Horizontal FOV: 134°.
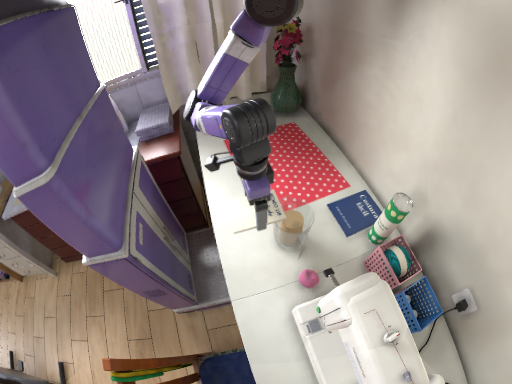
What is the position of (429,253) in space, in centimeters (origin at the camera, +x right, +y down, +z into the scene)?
(58.9, 20.9, 55.9)

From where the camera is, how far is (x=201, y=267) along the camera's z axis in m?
1.257

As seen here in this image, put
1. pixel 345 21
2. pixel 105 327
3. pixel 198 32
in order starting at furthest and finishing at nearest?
pixel 105 327
pixel 198 32
pixel 345 21

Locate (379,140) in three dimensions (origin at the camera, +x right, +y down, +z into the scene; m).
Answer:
(0.461, -0.192, 0.713)

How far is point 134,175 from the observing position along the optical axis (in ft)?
2.374

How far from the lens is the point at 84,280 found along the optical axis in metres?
1.334

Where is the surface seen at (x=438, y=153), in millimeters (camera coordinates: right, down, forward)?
(521, -110, 465)

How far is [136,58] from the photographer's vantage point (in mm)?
1662

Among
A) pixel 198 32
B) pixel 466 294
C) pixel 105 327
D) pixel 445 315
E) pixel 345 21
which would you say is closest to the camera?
pixel 466 294

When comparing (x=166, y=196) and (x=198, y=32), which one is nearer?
(x=198, y=32)

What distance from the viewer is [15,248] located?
35.69 inches

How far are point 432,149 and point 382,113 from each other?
238 millimetres

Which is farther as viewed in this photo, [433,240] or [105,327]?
[105,327]

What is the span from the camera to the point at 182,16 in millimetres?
794

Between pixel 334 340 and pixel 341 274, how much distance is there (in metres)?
0.231

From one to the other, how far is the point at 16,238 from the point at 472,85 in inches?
106.28

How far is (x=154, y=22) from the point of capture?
2.483 feet

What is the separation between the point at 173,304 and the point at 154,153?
30.67 inches

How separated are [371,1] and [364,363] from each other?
0.962 m

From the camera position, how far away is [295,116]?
3.862ft

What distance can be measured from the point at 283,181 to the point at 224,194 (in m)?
0.241

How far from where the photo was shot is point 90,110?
17.97 inches
